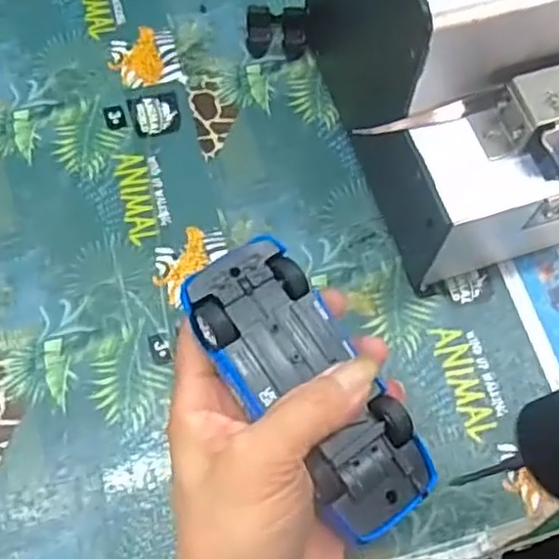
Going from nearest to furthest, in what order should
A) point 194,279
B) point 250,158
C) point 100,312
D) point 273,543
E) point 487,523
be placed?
point 273,543
point 194,279
point 487,523
point 100,312
point 250,158

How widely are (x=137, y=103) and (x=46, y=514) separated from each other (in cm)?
23.0

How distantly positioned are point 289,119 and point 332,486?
8.73 inches

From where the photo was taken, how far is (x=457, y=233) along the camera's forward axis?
0.38 m

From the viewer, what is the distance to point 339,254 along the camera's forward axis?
14.60 inches

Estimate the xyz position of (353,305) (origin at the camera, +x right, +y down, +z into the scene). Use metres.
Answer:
(0.039, 0.014, 0.360)

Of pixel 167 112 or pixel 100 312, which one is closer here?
pixel 100 312

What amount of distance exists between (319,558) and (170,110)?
261mm

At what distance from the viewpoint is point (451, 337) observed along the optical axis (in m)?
0.35

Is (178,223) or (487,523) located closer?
(487,523)

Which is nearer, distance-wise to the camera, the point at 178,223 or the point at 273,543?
the point at 273,543

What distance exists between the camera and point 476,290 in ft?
1.20

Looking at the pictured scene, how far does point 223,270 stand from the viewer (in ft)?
0.96

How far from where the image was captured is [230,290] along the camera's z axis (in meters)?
0.29

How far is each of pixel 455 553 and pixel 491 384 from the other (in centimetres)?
8.3

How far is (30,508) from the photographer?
0.32 m

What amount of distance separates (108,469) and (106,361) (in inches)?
2.08

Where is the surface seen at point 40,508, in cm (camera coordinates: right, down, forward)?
(-11.0, 10.5, 32.1)

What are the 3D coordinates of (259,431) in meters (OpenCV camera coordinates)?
(-0.007, 0.055, 0.248)

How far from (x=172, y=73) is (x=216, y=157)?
2.59 inches

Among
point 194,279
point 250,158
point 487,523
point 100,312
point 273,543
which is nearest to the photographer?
point 273,543

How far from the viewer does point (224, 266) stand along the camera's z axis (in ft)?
0.96

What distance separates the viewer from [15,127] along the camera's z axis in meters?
0.40
